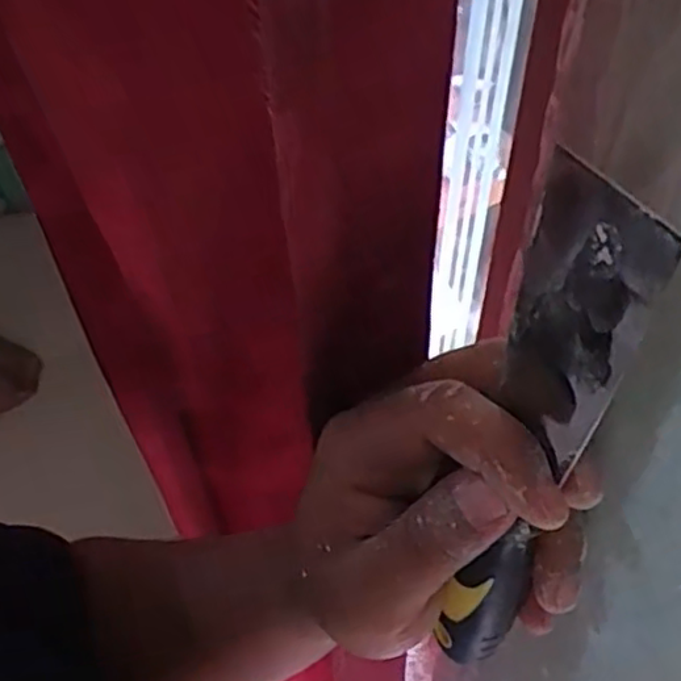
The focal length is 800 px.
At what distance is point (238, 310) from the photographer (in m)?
0.265

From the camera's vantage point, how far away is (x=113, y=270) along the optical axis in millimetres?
378

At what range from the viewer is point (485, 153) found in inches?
13.42

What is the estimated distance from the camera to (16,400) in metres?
1.883

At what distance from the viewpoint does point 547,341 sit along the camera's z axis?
193 millimetres

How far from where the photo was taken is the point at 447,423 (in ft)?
0.680

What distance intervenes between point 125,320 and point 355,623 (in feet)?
0.733

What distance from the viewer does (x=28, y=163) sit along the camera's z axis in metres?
0.326

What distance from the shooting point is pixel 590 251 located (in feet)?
0.561

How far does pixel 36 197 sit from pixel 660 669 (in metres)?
0.292

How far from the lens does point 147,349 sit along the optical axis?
41.9 cm

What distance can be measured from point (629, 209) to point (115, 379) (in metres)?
0.330

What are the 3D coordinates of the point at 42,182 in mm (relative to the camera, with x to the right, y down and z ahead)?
(-114, -60, 334)

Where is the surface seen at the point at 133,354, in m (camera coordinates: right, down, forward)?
(-0.104, 0.008, 0.422)

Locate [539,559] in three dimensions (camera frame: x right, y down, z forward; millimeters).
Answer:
(60, 66, 233)
